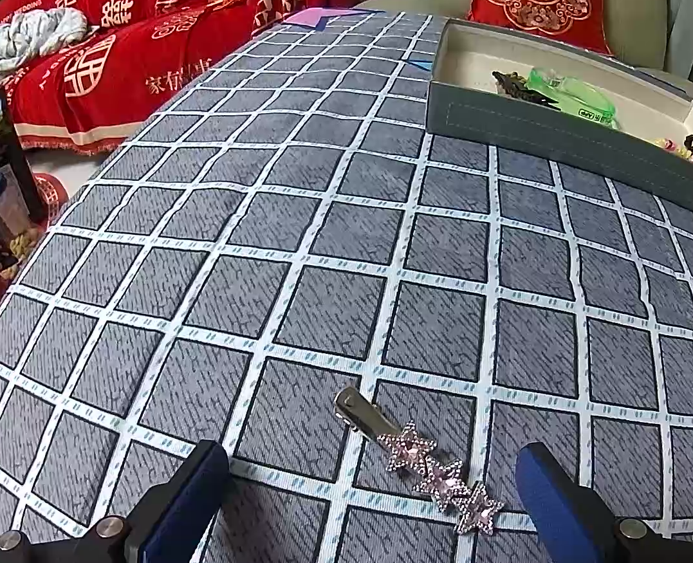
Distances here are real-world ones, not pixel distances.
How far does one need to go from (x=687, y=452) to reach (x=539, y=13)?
1128 mm

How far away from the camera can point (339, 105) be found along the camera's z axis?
257 mm

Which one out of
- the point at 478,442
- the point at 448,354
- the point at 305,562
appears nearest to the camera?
the point at 305,562

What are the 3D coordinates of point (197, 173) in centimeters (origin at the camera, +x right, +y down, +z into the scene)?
(-8.5, -6.4, 21.2)

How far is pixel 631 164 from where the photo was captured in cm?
19.6

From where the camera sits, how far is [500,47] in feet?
1.11

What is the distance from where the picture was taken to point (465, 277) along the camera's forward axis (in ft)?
0.51

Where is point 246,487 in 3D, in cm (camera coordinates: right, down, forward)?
(-3.2, 6.2, 10.7)

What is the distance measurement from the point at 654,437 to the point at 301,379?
0.14 m

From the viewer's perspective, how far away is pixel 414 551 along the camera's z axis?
0.306ft

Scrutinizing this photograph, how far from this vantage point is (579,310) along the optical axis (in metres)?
0.14

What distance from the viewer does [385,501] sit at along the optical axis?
0.10 m

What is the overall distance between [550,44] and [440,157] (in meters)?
0.26

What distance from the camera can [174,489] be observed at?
0.08 meters

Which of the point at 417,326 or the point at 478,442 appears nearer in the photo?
the point at 478,442

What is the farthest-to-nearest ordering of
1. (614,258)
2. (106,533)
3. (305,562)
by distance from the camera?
(614,258), (305,562), (106,533)

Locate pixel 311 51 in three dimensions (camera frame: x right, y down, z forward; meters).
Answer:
(-0.038, -0.231, 0.349)

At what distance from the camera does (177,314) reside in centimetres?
15.0

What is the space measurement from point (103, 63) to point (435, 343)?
4.619 ft

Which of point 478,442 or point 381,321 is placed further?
point 381,321

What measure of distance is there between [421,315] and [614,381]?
0.08 meters

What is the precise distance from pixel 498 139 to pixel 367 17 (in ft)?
1.24

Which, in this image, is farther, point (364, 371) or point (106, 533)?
point (364, 371)
